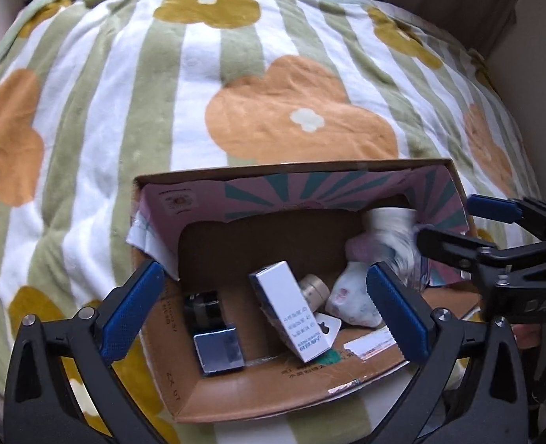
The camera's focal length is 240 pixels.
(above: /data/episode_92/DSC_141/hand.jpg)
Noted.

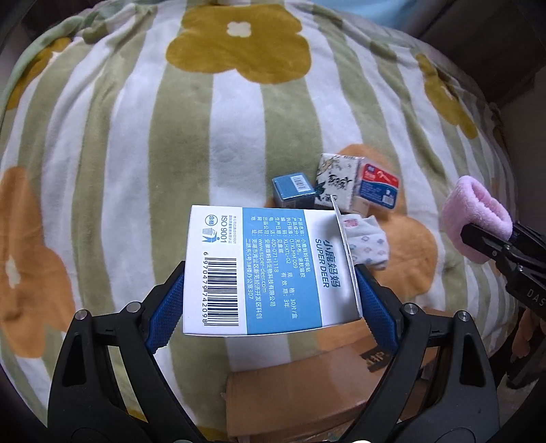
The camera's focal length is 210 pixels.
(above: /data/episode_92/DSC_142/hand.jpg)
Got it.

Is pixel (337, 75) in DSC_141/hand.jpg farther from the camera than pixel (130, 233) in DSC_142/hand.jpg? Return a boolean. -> True
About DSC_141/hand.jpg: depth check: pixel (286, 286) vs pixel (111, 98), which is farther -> pixel (111, 98)
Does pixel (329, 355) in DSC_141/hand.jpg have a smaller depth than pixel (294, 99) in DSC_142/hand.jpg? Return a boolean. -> True
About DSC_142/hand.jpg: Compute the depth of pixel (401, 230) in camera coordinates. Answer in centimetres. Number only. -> 22.7
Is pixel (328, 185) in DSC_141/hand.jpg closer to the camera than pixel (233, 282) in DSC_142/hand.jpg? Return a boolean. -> False
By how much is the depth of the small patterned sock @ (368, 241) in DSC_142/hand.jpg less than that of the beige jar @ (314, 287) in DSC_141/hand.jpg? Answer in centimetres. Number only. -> 3.9
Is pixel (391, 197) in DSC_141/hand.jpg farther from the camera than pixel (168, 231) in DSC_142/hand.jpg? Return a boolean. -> True
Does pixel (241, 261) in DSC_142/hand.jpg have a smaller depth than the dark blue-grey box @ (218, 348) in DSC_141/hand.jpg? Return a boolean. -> True
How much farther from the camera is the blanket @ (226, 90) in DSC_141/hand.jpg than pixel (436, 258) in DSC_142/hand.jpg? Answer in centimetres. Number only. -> 7.2
